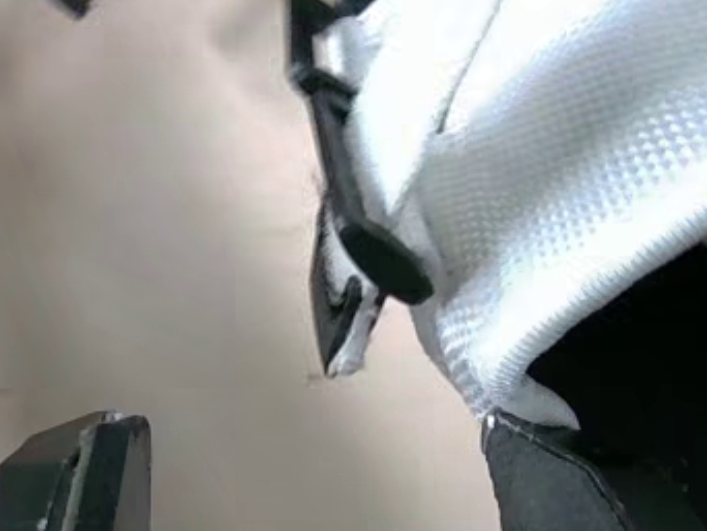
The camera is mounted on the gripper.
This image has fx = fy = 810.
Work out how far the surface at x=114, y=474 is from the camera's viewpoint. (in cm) That's 7.2 centimetres.
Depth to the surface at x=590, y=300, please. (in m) I'd estimate 0.079 metres.
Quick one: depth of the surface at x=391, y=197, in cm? I'd estimate 9.5 centimetres.
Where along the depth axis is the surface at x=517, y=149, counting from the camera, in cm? The camera is 9.1 centimetres from the surface at x=517, y=149.
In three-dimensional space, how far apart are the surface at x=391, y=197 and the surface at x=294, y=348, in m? Looks like 0.081 metres.
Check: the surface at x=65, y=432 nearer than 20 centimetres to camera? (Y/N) Y
